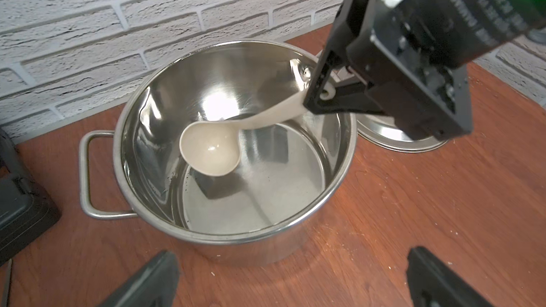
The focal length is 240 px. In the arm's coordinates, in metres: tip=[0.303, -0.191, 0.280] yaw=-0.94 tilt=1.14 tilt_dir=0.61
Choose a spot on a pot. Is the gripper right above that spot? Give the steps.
Pot: at (245, 216)
Spot straight below the gripper: (282, 304)
Error right in the image: about -0.058 m
Error up in the image: about 0.100 m
Image right, in the arm's axes = (cos(yaw), sin(yaw)) = (cos(-0.94), sin(-0.94)) = (0.590, -0.808)
Image up, in the arm's axes = (-sin(yaw), cos(yaw)) = (0.808, 0.590)
Move = error right * image right + error up * image up = -0.058 * (0.590, -0.808) + 0.100 * (0.808, 0.590) = (0.047, 0.106) m
Goal = tip + move = (0.303, -0.191) + (0.047, 0.106) = (0.350, -0.085) m
Distance to move = sqrt(0.047^2 + 0.106^2) = 0.116 m
Lined up (within 0.02 m)? 0.116 >= 0.02, so no
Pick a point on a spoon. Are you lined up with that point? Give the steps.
Spoon: at (209, 140)
Spot straight below the gripper: (282, 304)
Error right in the image: about -0.103 m
Error up in the image: about 0.159 m
Image right, in the arm's axes = (cos(yaw), sin(yaw)) = (cos(-0.94), sin(-0.94)) = (0.590, -0.808)
Image up, in the arm's axes = (-sin(yaw), cos(yaw)) = (0.808, 0.590)
Move = error right * image right + error up * image up = -0.103 * (0.590, -0.808) + 0.159 * (0.808, 0.590) = (0.068, 0.177) m
Goal = tip + move = (0.303, -0.191) + (0.068, 0.177) = (0.371, -0.014) m
Distance to move = sqrt(0.068^2 + 0.177^2) = 0.190 m
Lined up (within 0.02 m)? 0.190 >= 0.02, so no
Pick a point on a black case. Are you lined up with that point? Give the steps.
Black case: at (24, 210)
Spot straight below the gripper: (282, 304)
Error right in the image: about -0.337 m
Error up in the image: about 0.089 m
Image right, in the arm's axes = (cos(yaw), sin(yaw)) = (cos(-0.94), sin(-0.94)) = (0.590, -0.808)
Image up, in the arm's axes = (-sin(yaw), cos(yaw)) = (0.808, 0.590)
Move = error right * image right + error up * image up = -0.337 * (0.590, -0.808) + 0.089 * (0.808, 0.590) = (-0.127, 0.325) m
Goal = tip + move = (0.303, -0.191) + (-0.127, 0.325) = (0.176, 0.134) m
Distance to move = sqrt((-0.127)^2 + 0.325^2) = 0.349 m
Lined up (within 0.02 m)? 0.349 >= 0.02, so no
